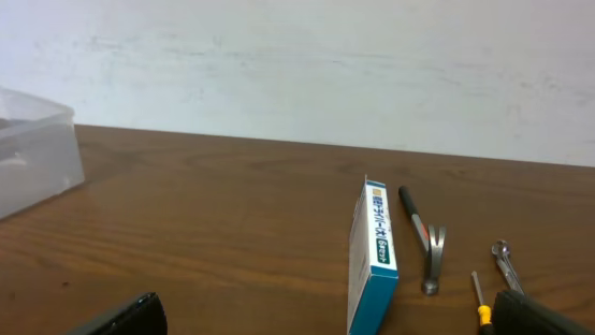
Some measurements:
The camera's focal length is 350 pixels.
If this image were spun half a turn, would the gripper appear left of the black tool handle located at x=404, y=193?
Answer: no
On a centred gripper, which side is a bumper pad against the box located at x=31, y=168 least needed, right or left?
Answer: right
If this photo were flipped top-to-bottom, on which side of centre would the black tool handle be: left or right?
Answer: right
